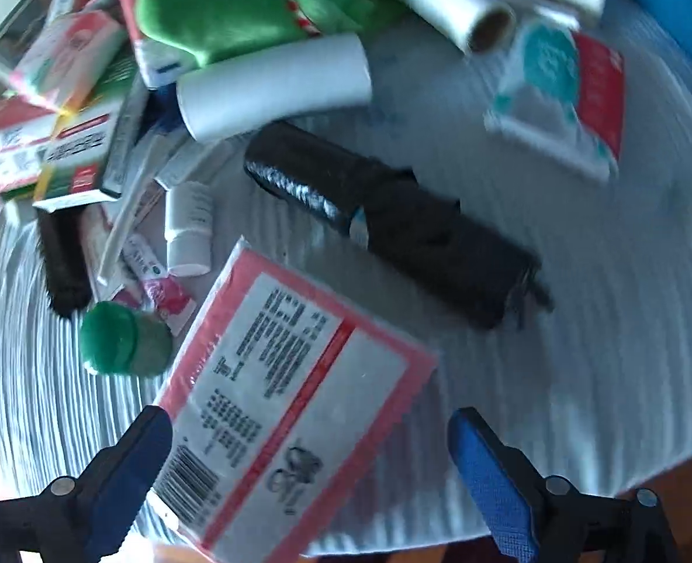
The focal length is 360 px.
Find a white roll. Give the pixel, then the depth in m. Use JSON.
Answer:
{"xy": [271, 83], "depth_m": 0.169}

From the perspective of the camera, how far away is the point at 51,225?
0.747 feet

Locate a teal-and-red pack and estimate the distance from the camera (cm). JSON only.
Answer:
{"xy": [563, 95], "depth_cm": 15.9}

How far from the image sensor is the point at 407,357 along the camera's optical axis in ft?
0.390

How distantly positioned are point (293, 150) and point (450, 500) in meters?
0.186

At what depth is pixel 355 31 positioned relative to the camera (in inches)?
7.65

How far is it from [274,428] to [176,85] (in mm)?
194

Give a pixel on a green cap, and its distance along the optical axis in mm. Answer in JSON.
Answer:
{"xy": [125, 340], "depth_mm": 164}

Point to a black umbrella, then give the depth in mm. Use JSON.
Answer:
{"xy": [400, 218], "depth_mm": 151}

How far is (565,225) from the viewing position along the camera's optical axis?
0.502 ft

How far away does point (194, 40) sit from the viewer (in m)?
0.142

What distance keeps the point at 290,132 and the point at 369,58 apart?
3.53 inches

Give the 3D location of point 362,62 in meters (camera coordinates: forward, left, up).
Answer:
(0.168, -0.012, 0.117)

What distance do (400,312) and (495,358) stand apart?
49mm

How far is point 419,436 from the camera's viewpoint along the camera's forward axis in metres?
0.146

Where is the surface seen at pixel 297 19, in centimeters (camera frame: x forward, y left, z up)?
(15.8, 2.2, 14.4)

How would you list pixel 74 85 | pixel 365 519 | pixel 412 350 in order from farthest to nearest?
pixel 74 85 > pixel 365 519 > pixel 412 350

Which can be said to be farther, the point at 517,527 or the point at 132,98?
the point at 132,98

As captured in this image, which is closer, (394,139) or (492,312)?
(492,312)

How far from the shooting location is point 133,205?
195 mm

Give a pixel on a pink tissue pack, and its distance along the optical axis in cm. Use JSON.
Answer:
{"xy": [283, 411], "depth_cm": 12.2}

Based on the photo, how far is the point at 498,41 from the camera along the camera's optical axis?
18.1 centimetres
